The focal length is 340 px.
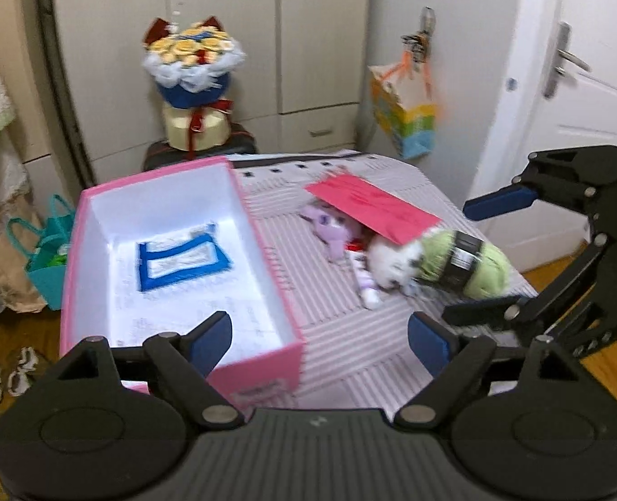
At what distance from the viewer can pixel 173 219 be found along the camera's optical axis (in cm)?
44.5

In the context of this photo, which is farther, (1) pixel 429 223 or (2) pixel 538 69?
(2) pixel 538 69

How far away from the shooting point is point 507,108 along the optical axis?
0.667m

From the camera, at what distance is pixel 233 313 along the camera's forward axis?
37.7 cm

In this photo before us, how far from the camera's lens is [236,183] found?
1.263 ft

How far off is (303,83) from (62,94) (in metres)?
0.842

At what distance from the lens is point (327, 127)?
50.29 inches

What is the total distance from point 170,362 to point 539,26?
0.905 m

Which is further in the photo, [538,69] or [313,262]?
[538,69]

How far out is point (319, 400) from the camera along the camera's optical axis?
319 mm

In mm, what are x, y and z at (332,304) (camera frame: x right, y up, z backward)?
(29, -65, -404)

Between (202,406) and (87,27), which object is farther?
(87,27)

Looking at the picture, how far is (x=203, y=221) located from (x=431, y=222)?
0.312 m

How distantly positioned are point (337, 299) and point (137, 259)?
10.71 inches

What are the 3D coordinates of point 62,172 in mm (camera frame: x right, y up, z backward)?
(-938, 283, -1002)

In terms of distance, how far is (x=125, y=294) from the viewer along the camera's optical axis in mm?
388

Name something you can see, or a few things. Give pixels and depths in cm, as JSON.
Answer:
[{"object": "white plush", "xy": [392, 260], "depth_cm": 39.0}, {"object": "flower bouquet", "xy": [193, 77], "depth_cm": 68.2}, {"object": "red envelope", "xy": [376, 208], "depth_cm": 42.5}, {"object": "teal bag", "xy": [44, 253], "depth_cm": 86.7}, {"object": "blue packet", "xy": [182, 260], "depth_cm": 41.2}, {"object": "open pink box", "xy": [263, 379], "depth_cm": 27.2}]

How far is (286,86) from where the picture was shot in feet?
3.567
